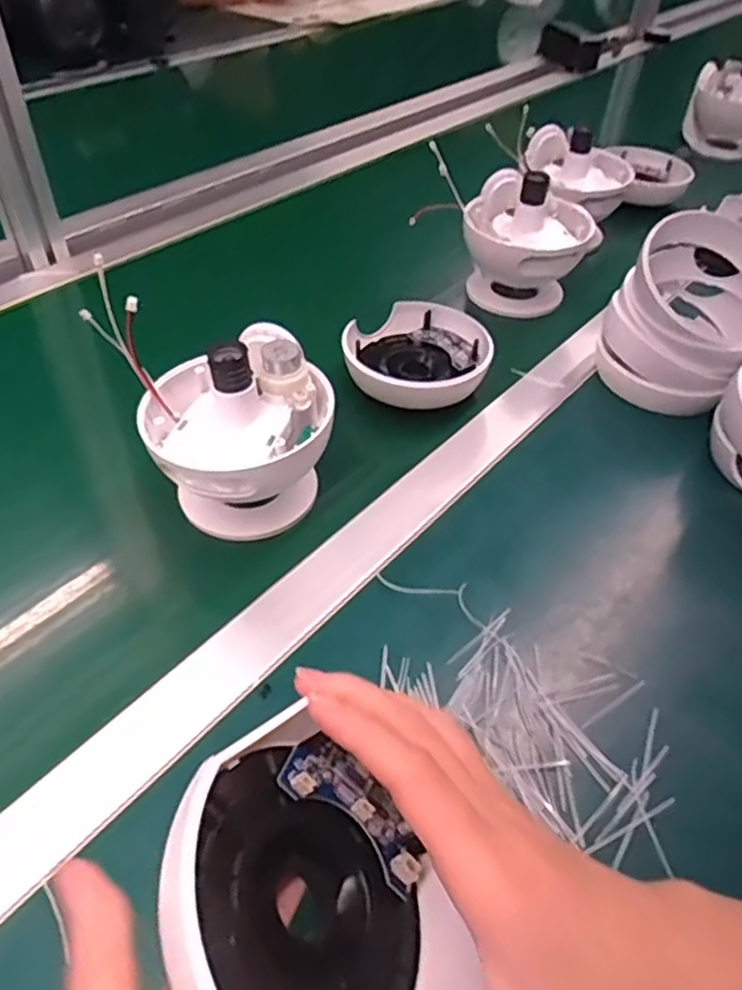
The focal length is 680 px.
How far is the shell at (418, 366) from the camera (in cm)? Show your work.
Opposite edges: (342, 353), (494, 353)
Actual size ≈ 12.3 cm
Size in pixels = 494 − 342 = 152 px
Distance = focal length × actual size ÷ size in pixels = 680 × 12.3 ÷ 152 = 55.0 cm
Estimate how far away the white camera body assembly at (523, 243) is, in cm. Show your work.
Opposite edges: (530, 170), (530, 319)
Actual size ≈ 13.9 cm
Size in pixels = 319 − 170 = 149 px
Distance = focal length × actual size ÷ size in pixels = 680 × 13.9 ÷ 149 = 63.4 cm
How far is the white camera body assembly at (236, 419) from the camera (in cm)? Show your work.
Opposite edges: (198, 356), (296, 524)
Actual size ≈ 12.4 cm
Size in pixels = √((296 − 198)² + (524 − 356)²) = 194 px
Distance = focal length × actual size ÷ size in pixels = 680 × 12.4 ÷ 194 = 43.5 cm
